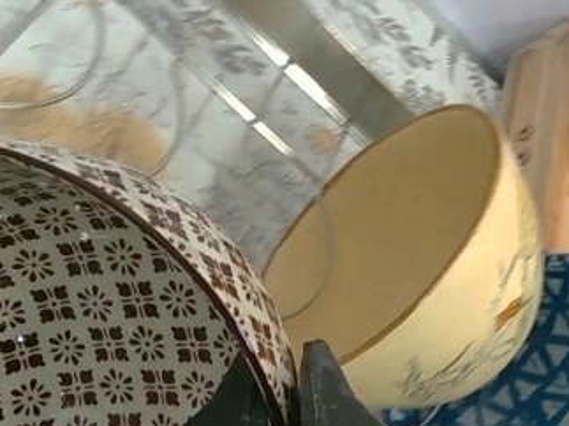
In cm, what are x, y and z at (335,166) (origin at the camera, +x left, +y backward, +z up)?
(-2.6, -36.2, 2.4)

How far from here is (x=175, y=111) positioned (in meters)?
0.310

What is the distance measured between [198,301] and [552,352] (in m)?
0.200

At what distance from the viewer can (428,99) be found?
0.434 metres

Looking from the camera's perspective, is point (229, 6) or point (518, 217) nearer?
point (518, 217)

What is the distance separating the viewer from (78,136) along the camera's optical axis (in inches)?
10.94

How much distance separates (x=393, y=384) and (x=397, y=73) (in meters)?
0.268

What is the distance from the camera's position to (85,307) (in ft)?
0.558

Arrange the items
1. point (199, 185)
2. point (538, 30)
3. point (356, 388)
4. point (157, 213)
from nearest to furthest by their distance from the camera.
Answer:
1. point (157, 213)
2. point (356, 388)
3. point (199, 185)
4. point (538, 30)

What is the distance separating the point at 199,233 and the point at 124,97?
0.625 feet

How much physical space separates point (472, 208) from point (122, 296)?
3.84 inches

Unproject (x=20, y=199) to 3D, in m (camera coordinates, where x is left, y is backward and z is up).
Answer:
(0.058, -0.152, 0.003)

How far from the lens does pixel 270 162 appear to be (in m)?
0.335

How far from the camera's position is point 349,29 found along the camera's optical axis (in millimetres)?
409

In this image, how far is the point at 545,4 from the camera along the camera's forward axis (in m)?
0.473

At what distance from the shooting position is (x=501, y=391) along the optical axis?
301 millimetres

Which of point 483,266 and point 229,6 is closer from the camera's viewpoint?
point 483,266
